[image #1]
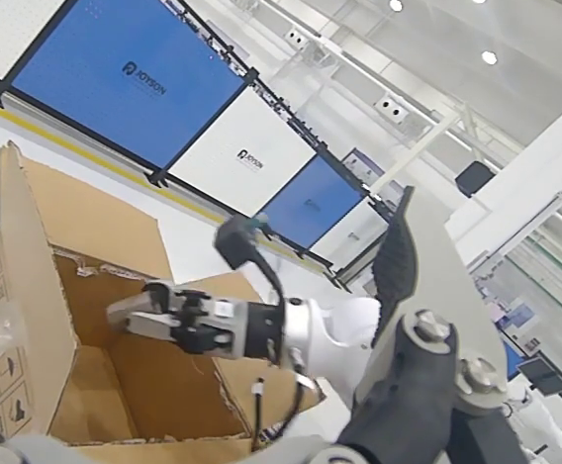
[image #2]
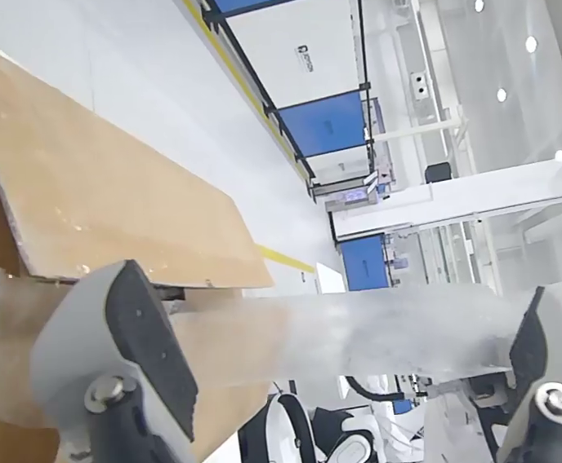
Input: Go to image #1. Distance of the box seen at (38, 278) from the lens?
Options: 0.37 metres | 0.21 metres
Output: 0.37 metres
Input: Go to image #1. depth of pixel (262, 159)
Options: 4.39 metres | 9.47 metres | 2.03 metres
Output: 4.39 metres
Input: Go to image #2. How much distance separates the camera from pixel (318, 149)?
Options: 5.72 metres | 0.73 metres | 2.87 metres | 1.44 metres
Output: 5.72 metres
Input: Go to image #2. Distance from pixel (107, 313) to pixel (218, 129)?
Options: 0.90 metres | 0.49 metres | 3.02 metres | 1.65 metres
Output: 3.02 metres
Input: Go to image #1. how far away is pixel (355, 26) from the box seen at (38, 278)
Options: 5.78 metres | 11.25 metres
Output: 11.25 metres
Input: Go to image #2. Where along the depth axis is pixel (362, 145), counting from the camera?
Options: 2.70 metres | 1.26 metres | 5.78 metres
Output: 5.78 metres
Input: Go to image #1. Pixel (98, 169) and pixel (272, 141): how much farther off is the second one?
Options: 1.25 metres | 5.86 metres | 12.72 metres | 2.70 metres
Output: 1.25 metres
